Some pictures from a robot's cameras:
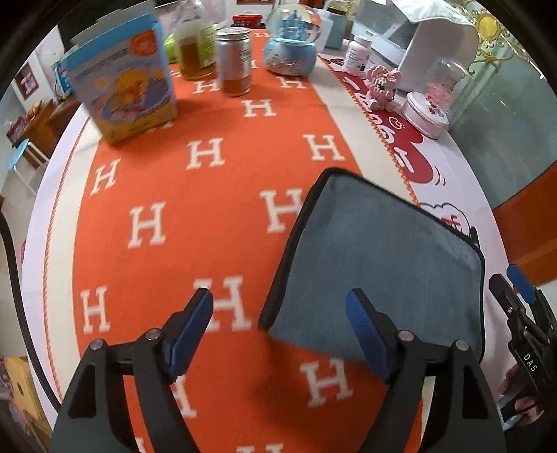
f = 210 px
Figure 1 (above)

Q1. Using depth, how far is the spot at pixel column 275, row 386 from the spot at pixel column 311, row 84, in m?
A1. About 0.445 m

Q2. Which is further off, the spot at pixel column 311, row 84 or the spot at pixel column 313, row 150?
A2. The spot at pixel column 311, row 84

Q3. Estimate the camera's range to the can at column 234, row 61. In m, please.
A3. About 0.225 m

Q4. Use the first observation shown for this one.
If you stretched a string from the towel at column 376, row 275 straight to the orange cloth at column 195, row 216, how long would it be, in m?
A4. About 0.191 m

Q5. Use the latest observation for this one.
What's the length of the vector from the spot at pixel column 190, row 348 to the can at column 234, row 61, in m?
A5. About 0.332 m

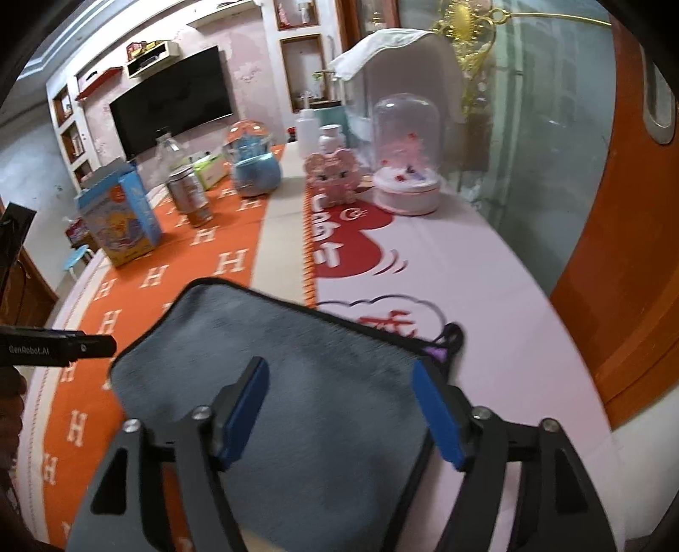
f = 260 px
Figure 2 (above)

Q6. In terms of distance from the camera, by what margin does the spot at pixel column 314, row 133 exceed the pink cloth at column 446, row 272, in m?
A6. About 0.273 m

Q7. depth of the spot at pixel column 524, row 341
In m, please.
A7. About 0.202 m

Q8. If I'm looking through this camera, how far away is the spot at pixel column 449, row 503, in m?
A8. About 0.124 m

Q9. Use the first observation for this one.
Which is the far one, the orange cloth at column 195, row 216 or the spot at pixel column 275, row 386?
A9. The orange cloth at column 195, row 216

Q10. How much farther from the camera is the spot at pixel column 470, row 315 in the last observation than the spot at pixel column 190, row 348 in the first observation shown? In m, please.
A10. 0.152 m

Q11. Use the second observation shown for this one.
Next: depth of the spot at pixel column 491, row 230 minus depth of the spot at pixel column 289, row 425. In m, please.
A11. About 0.150 m

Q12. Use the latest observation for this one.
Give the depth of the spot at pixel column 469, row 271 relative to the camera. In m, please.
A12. About 0.273 m

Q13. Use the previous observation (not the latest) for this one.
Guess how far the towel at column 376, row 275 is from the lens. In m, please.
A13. About 0.192 m

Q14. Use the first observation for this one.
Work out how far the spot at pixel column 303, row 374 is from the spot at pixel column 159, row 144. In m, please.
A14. About 0.317 m

